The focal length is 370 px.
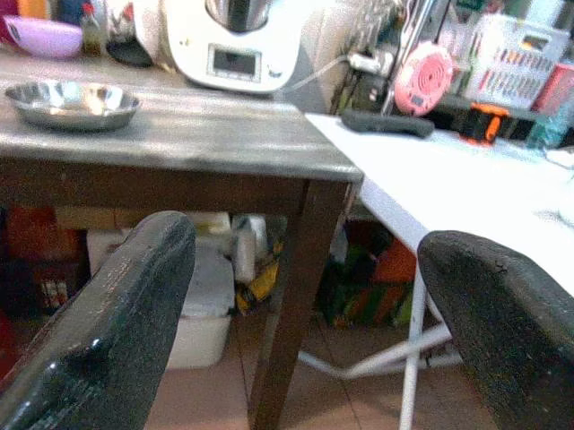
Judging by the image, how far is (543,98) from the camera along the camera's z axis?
0.96 m

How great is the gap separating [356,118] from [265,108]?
18.3 centimetres

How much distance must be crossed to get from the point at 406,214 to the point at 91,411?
0.41 meters

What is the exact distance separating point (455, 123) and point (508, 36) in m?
0.22

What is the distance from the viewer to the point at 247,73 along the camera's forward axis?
785 mm

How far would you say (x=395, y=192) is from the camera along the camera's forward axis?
18.47 inches

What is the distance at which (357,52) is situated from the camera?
93.4cm

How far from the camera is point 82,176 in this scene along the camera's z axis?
42.7 centimetres

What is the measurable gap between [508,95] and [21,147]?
3.387ft

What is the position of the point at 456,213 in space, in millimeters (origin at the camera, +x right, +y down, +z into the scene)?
(203, -1, 442)

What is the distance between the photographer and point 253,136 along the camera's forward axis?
0.56 m

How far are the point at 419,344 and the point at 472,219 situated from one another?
32.6 centimetres

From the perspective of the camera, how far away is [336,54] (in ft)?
3.53

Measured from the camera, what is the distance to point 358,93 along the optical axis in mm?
965

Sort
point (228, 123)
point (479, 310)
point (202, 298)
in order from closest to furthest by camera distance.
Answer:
1. point (479, 310)
2. point (228, 123)
3. point (202, 298)

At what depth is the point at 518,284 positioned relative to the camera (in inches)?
2.72

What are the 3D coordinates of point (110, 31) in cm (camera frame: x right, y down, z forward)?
(-44.0, -44.8, 88.2)

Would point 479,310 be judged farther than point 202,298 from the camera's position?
No

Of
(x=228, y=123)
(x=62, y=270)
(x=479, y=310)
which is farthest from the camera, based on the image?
(x=62, y=270)

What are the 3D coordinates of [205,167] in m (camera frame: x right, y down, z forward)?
(-0.105, -0.057, 0.450)

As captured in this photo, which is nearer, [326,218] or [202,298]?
[326,218]

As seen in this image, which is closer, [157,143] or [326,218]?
[157,143]

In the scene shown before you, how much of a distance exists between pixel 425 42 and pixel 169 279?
868 mm
